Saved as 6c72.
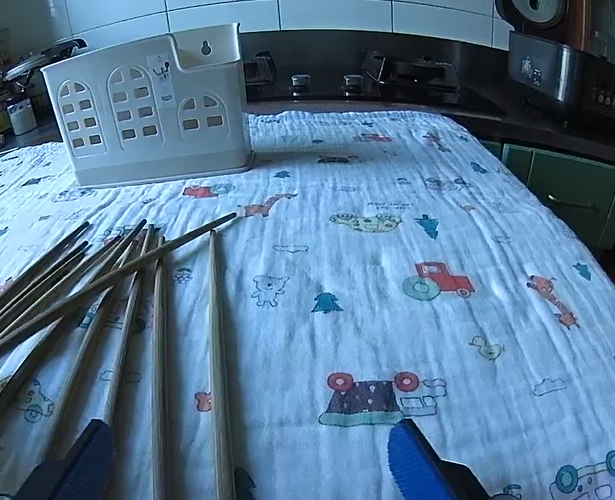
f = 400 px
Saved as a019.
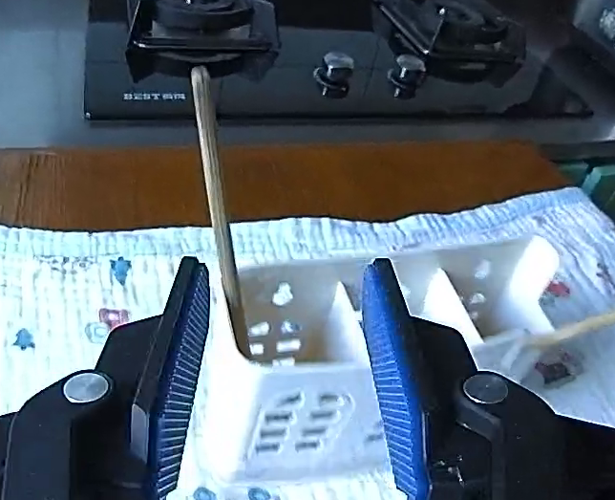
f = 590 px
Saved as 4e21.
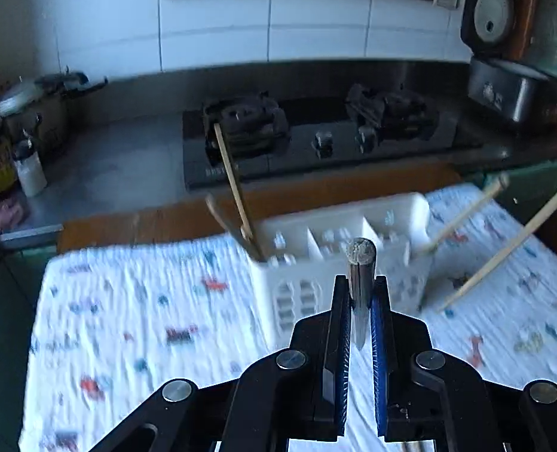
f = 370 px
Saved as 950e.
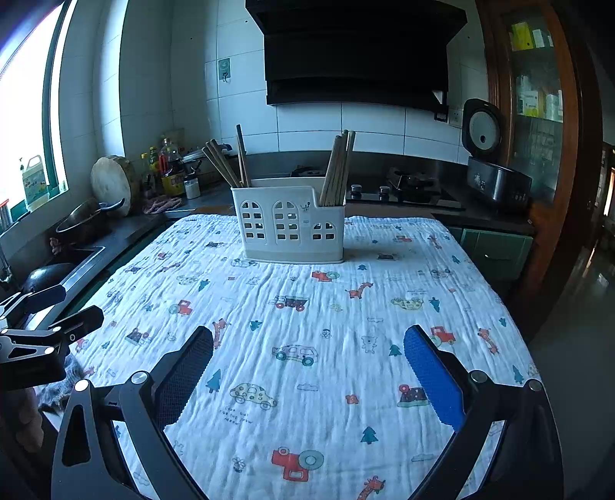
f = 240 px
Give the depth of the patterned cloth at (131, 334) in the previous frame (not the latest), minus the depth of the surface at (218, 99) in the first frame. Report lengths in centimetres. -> 8.2 centimetres
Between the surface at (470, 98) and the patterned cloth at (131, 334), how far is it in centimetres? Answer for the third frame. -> about 111.6 centimetres
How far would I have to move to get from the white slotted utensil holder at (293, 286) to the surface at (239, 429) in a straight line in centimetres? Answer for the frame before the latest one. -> about 27.0 centimetres
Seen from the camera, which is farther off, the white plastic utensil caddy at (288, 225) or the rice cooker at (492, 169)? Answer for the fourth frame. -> the rice cooker
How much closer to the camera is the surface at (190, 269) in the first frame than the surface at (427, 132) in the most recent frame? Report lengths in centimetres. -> 74.0 centimetres
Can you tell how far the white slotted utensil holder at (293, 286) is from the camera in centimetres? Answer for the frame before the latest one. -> about 32.7 centimetres
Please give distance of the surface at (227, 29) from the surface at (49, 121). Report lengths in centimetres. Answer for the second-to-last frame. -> about 56.4 centimetres
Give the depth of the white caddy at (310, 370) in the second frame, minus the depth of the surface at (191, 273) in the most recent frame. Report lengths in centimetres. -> -16.4 centimetres
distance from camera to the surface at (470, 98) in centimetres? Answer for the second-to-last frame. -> about 100.2 centimetres
